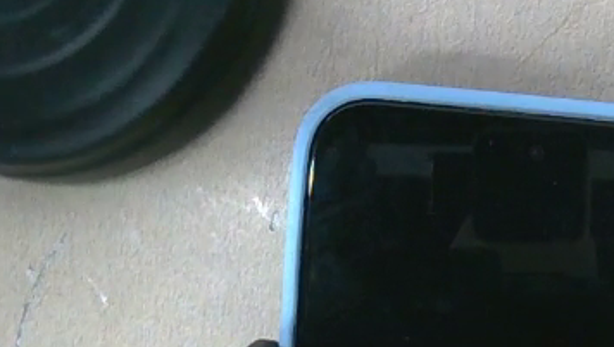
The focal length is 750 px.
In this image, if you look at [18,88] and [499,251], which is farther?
[18,88]

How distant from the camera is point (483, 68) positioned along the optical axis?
0.156m

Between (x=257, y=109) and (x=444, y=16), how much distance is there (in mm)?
46

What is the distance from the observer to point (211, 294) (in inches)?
7.01

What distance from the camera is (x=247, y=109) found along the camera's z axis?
0.176 metres

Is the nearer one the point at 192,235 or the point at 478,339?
the point at 478,339

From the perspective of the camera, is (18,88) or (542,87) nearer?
(542,87)

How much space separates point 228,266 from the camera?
177 millimetres

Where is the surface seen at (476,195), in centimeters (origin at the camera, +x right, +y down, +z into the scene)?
(3.1, 0.4, 13.5)

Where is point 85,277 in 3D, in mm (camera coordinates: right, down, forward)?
(-51, 25, 191)

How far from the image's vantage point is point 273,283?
172 mm

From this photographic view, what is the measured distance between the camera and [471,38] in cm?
15.7

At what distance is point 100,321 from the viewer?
0.189 m

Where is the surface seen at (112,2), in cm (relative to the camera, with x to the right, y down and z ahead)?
(-3.8, -3.4, 17.2)

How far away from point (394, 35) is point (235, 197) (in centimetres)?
5.0

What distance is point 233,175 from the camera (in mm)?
177

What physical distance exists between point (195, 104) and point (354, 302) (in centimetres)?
5.9

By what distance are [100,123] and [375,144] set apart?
0.204ft

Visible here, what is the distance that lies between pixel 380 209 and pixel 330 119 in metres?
0.018

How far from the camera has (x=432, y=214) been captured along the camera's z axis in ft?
0.448

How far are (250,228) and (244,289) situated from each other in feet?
0.045
